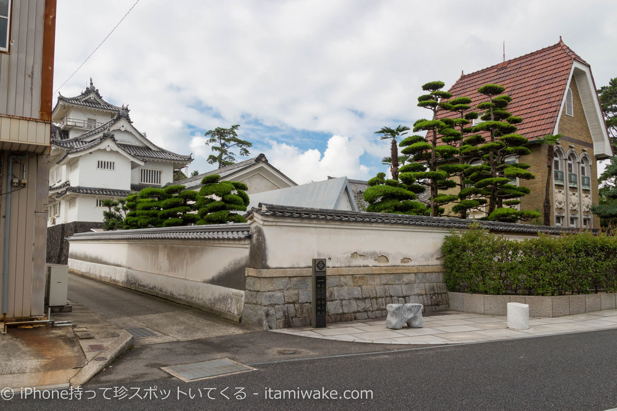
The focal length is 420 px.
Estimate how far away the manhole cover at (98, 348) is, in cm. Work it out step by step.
Edges: (88, 348), (105, 347)
Actual span ≈ 27.7 cm
Span in the image = √((105 − 88)² + (348 − 347)²) = 17 px
Distance from the camera = focal length × actual span / span in the image = 420 × 27.7 / 17 = 684.4 cm
